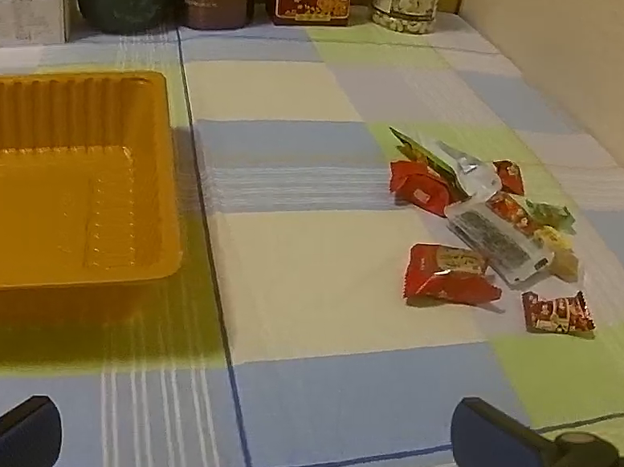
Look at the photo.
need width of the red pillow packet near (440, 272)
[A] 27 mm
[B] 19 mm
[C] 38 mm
[C] 38 mm
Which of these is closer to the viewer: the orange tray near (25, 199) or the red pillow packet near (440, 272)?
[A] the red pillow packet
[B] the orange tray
[A] the red pillow packet
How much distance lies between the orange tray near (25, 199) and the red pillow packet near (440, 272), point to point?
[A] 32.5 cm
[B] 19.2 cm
[A] 32.5 cm
